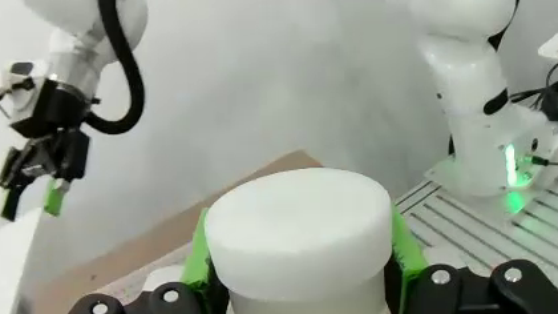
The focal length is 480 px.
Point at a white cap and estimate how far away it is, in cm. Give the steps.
Pixel: (302, 234)
Endpoints: (209, 248), (391, 223)
Size in the image = sqrt((391 - 209)**2 + (248 - 223)**2) = 184 px
True size ~ 4.6 cm
Distance from the camera = focal length * true size / size in the image = 480 * 4.6 / 184 = 12.0 cm
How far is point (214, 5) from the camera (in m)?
1.377
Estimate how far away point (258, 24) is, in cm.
143.1
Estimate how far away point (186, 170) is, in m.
1.421
